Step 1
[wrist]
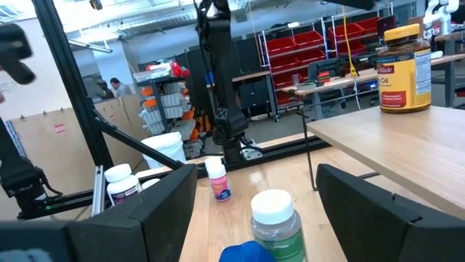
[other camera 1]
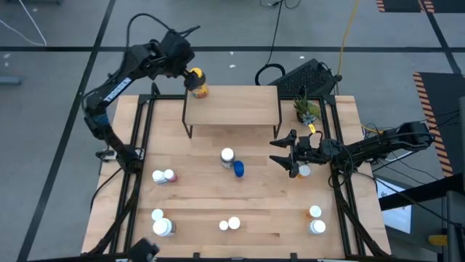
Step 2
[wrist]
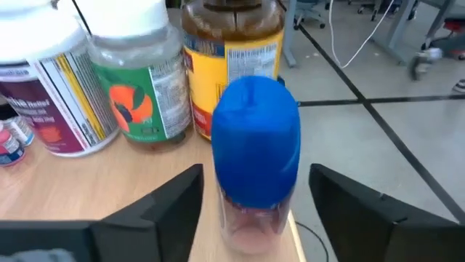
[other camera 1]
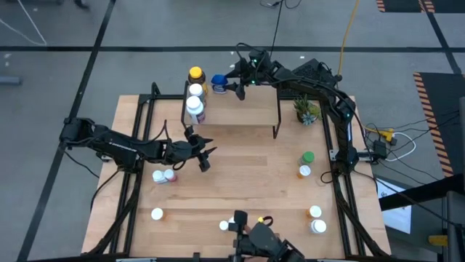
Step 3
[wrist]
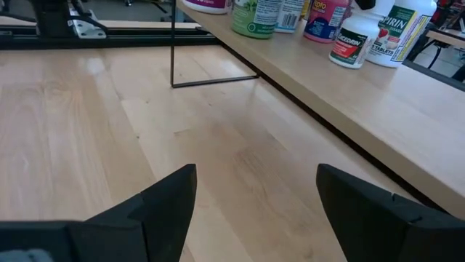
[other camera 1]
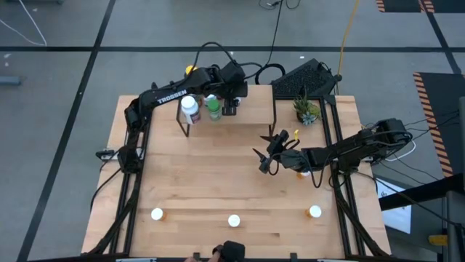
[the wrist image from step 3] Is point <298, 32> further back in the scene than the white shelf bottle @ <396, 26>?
yes
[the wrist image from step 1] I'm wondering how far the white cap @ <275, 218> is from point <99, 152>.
0.56 m
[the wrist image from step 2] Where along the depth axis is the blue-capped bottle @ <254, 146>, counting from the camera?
0.09 m
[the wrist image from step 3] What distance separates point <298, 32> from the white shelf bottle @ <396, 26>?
0.11 m
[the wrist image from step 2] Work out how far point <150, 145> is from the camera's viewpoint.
0.19 m
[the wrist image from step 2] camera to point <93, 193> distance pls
0.17 m
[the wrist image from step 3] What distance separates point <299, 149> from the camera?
0.35 m
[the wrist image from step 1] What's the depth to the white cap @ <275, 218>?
0.27 m
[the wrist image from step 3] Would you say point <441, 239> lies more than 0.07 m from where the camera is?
no
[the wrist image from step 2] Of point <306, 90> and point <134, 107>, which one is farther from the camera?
point <306, 90>
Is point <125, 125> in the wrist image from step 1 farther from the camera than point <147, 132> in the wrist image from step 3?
yes
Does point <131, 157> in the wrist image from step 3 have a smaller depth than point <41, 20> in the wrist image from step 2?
no
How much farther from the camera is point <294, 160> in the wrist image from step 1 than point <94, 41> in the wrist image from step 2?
0.52 m
